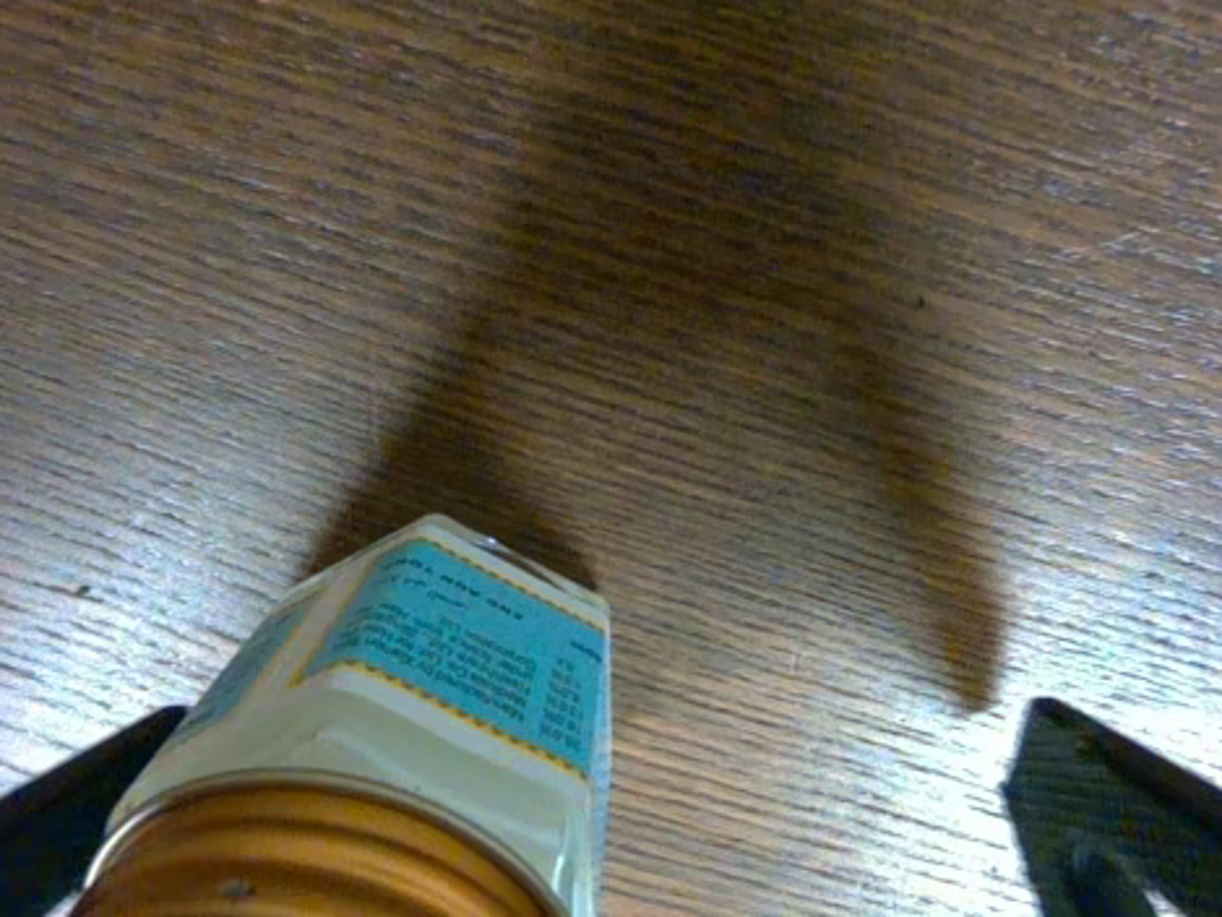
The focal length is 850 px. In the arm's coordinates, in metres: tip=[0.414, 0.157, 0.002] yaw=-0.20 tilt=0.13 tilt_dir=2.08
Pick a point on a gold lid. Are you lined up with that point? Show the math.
Gold lid: at (277, 850)
Going straight down, the gripper lands at: (619, 688)
Offset right in the image ≈ -0.020 m
Offset up in the image ≈ 0.018 m, after correcting for the viewing angle (in raw pixels, the point is below the landing spot)
Image right, in the arm's axes = (cos(yaw), sin(yaw)) = (cos(-0.20), sin(-0.20)) = (0.980, -0.199)
Image up, in the arm's axes = (-sin(yaw), cos(yaw)) = (0.199, 0.980)
Move = offset right × image right + offset up × image up = -0.020 × (0.980, -0.199) + 0.018 × (0.199, 0.980) = (-0.016, 0.022) m
New position = tip + move = (0.414, 0.157) + (-0.016, 0.022) = (0.398, 0.179) m
Distance to move = √((-0.016)² + 0.022²) = 0.027 m
Lined up (within 0.02 m)? 0.027 ≥ 0.02, so no
